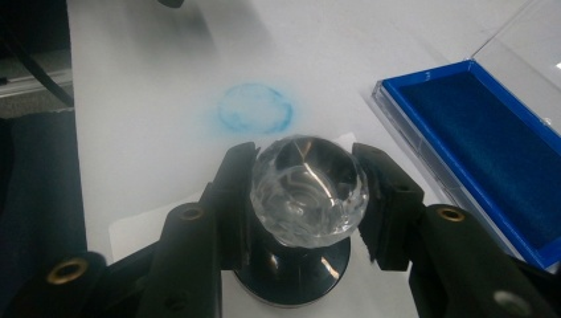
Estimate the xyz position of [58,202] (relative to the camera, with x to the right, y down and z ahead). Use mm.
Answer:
(-119, 23, 153)

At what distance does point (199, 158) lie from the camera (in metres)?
0.17

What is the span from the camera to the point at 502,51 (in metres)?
0.26

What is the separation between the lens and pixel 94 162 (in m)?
0.16

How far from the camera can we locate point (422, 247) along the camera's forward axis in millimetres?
69

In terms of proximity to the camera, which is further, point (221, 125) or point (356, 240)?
point (221, 125)

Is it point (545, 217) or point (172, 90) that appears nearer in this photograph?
point (545, 217)

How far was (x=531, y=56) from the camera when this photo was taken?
0.26 meters

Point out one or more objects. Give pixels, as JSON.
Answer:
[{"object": "faceted clear glass knob", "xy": [307, 192]}]

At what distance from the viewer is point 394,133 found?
0.623 feet

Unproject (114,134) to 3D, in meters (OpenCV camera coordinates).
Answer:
(-0.098, -0.014, 0.170)

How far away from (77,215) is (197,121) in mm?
82

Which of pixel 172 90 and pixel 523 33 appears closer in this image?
pixel 172 90

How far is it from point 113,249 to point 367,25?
25.6cm

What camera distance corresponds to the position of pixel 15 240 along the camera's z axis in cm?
14.2

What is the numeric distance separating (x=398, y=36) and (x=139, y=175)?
237 mm

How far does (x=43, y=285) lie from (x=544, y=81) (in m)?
0.33

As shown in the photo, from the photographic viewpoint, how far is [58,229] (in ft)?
0.47
